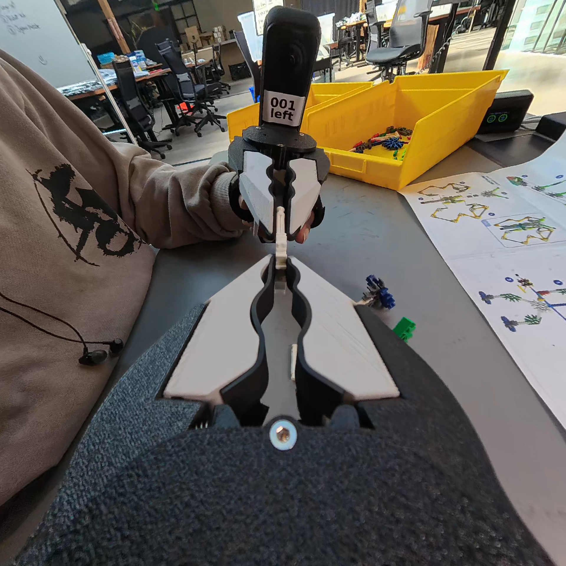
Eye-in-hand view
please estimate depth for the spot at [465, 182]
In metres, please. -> 0.37 metres.
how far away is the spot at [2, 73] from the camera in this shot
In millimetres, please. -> 245 millimetres.
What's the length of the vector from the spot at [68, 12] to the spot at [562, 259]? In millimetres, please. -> 8614 millimetres.
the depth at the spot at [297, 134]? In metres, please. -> 0.24 metres.
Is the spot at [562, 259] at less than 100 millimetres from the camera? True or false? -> False.
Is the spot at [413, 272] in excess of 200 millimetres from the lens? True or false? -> True.
